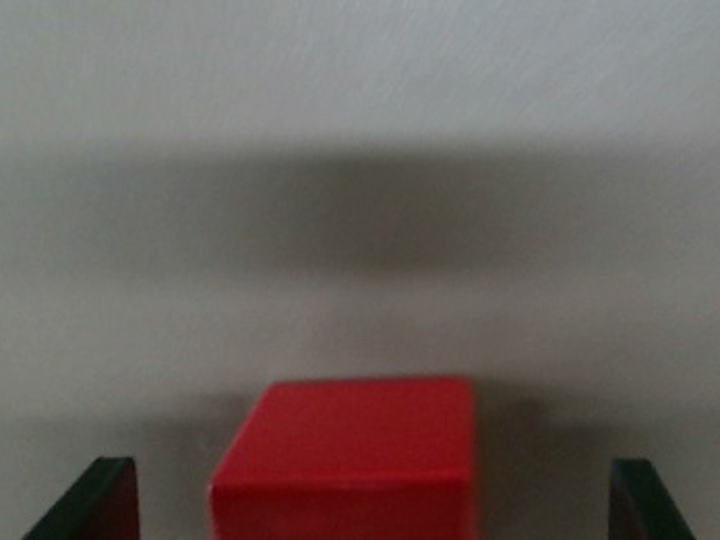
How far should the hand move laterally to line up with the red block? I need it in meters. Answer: 0.004 meters to the left
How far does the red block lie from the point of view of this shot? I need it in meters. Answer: 0.143 meters
